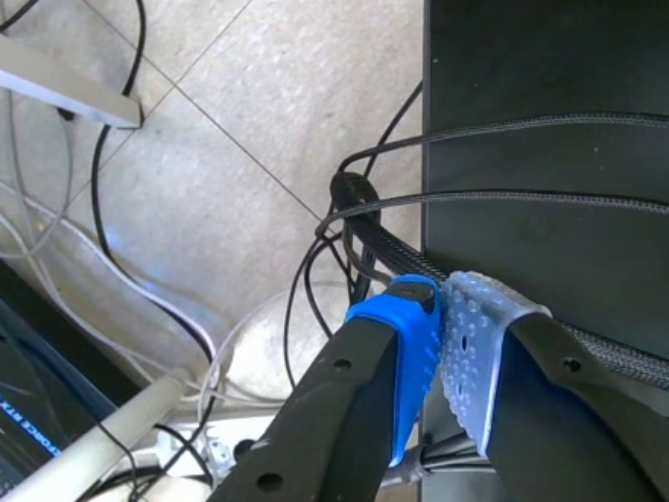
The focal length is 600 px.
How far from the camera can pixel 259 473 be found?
6.5cm

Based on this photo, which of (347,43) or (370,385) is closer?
(370,385)

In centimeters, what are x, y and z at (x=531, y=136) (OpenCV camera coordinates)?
(10.1, -5.9, 30.2)

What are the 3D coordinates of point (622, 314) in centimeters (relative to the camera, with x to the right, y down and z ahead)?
(15.5, 3.4, 30.8)

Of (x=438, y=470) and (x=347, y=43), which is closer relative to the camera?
(x=438, y=470)

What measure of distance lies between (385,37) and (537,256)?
1.818 ft

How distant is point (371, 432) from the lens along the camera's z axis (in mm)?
89

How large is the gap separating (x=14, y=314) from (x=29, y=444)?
185mm

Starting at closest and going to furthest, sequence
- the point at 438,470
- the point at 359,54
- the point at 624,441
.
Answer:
the point at 624,441, the point at 438,470, the point at 359,54

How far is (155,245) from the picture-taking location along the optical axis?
2.737ft

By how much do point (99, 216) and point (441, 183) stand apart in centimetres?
64.5

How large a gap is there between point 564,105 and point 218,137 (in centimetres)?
58.6

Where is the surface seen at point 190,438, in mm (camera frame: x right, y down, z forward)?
(-190, 250, 805)

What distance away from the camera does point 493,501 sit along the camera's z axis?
1.028 feet

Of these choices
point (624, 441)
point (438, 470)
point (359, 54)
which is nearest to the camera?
point (624, 441)

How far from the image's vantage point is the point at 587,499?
0.073 meters

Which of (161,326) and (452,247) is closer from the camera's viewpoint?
(452,247)

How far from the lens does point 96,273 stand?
84.4 cm

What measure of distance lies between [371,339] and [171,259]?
77.3cm

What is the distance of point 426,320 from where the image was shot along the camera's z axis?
110mm

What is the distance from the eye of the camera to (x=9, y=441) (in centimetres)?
65.0

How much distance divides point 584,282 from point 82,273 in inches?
28.22

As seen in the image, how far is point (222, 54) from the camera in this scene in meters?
0.805
